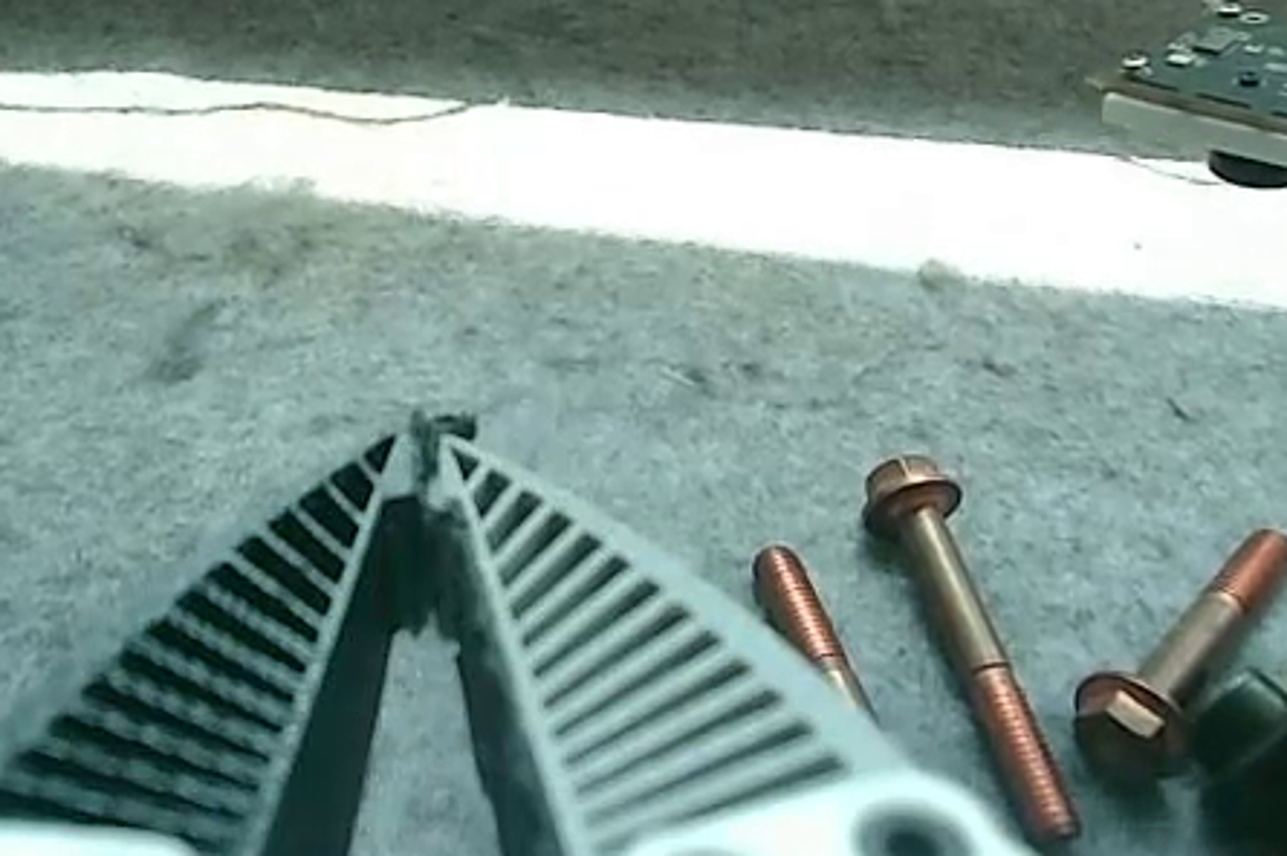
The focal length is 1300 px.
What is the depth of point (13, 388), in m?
0.29
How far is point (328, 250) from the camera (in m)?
0.33
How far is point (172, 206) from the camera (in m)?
0.34
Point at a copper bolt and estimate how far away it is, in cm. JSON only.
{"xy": [912, 495], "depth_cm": 26.5}
